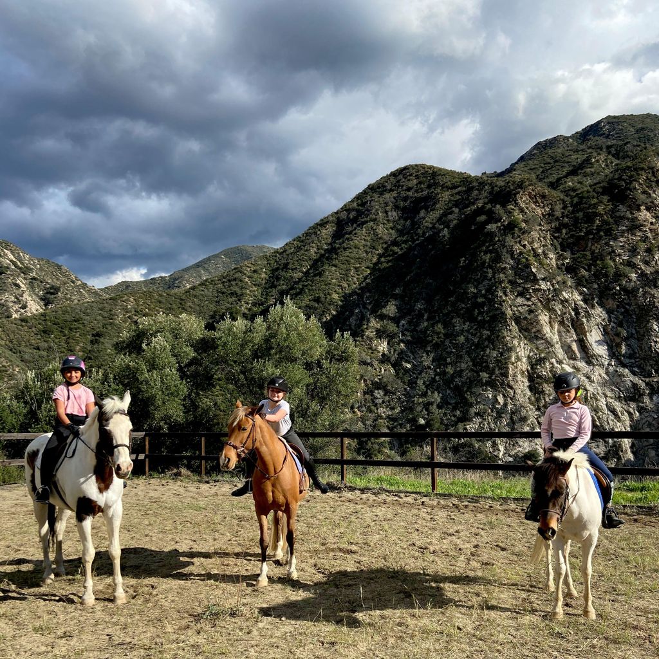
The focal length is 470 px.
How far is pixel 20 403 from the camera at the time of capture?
27047 millimetres

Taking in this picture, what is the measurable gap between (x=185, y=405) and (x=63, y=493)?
2190cm

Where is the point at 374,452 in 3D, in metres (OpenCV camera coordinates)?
(2.67, 7.32, 27.97)

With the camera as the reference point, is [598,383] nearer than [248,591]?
No

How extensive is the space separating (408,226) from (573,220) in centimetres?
1809

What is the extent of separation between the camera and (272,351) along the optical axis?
1019 inches

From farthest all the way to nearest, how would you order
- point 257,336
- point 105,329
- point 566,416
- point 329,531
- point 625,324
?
1. point 105,329
2. point 625,324
3. point 257,336
4. point 329,531
5. point 566,416

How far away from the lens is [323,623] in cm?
448

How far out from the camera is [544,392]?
1184 inches

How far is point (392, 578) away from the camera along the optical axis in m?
5.81

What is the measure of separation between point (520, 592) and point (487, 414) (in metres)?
25.6

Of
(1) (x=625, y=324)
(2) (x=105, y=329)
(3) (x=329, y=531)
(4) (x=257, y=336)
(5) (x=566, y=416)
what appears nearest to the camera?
(5) (x=566, y=416)

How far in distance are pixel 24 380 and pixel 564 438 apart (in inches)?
1321

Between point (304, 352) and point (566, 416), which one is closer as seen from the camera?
point (566, 416)

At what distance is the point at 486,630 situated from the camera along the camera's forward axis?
4.30 meters

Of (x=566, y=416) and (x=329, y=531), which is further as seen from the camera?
(x=329, y=531)

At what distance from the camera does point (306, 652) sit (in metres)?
3.94

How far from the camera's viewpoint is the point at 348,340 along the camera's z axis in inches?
1134

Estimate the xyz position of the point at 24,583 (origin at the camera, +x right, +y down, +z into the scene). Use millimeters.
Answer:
(-3773, 3137, 5789)

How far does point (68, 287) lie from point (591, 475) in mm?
69454

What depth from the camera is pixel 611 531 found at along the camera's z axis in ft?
26.0

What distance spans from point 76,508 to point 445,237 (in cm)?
4152

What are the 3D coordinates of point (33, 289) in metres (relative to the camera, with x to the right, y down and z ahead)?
(-35.94, -4.81, 56.94)
